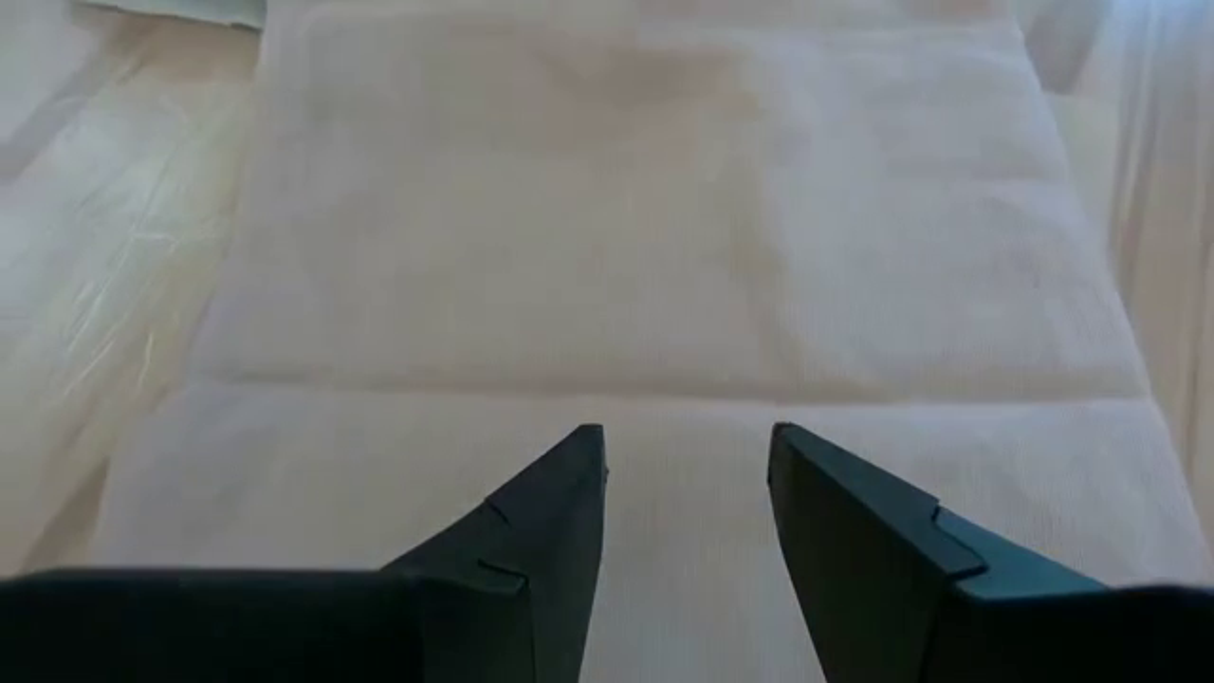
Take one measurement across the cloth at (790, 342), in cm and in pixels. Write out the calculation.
Actual size ~ 23.9 cm
Edges: (196, 342), (1131, 342)
Size in pixels = 1131 - 196 = 935 px
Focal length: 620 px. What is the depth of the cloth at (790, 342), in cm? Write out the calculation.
Depth = focal length * actual size / size in pixels = 620 * 23.9 / 935 = 15.8 cm
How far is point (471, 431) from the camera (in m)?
0.149
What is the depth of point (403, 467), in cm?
14.6
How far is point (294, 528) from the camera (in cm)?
14.2
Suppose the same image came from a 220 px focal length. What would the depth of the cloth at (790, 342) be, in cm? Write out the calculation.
Depth = focal length * actual size / size in pixels = 220 * 23.9 / 935 = 5.6 cm
